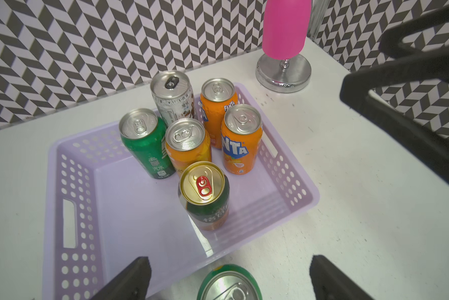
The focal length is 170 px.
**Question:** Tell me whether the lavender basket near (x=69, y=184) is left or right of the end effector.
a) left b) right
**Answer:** a

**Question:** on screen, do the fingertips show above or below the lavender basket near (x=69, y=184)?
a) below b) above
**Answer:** a

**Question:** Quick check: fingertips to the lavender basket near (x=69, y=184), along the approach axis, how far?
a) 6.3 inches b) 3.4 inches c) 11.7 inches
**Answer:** a

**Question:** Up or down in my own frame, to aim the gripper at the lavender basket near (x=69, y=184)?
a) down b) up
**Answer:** a

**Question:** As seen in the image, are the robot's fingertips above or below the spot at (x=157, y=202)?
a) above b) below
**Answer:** b

